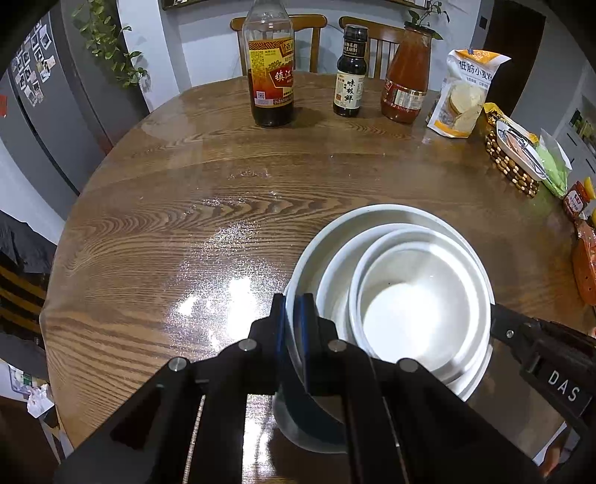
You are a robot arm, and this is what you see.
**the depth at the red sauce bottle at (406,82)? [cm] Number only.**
25.2

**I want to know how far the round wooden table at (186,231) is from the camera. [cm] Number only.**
21.2

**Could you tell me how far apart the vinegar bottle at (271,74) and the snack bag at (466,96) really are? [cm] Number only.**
30.6

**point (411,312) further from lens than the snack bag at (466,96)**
No

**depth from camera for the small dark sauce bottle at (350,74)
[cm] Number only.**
25.2

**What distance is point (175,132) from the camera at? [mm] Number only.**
308

